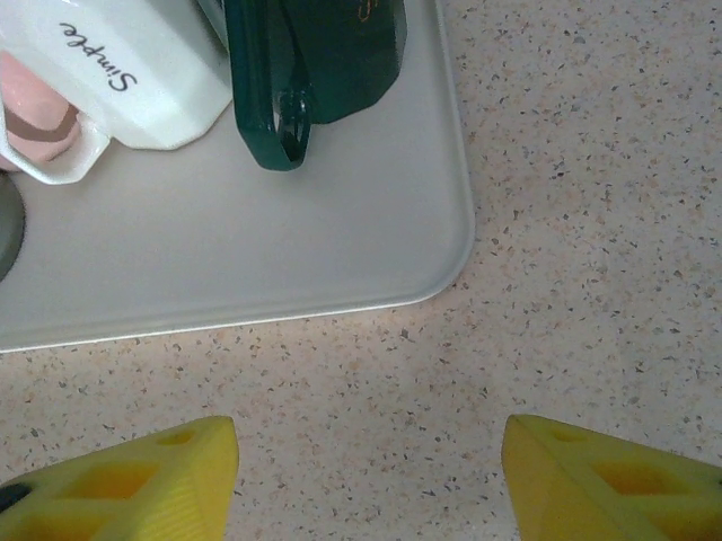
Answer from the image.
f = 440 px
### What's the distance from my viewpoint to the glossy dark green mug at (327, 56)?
6.9 inches

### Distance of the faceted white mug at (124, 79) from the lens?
7.0 inches

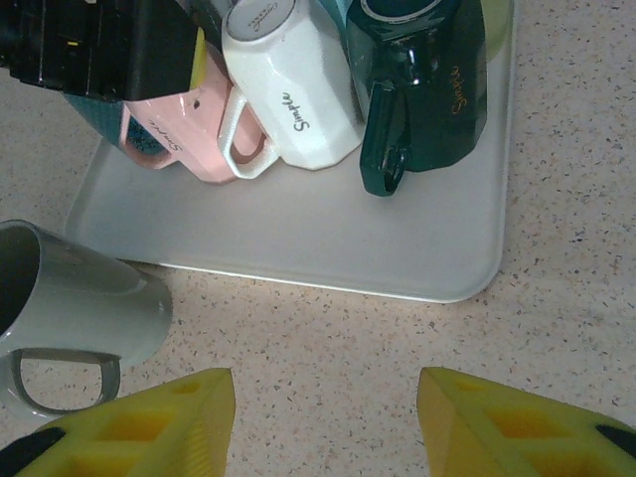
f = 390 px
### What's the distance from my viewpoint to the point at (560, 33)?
11.3 inches

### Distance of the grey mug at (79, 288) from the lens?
9.0 inches

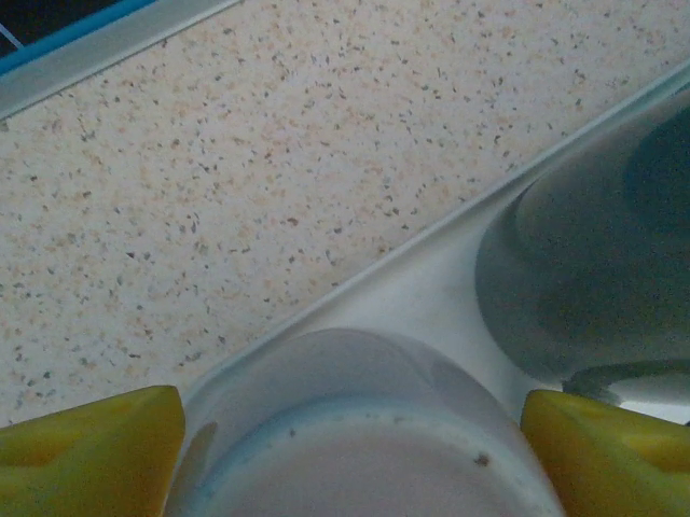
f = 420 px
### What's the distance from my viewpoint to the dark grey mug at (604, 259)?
3.6 inches

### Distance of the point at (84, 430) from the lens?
2.8 inches

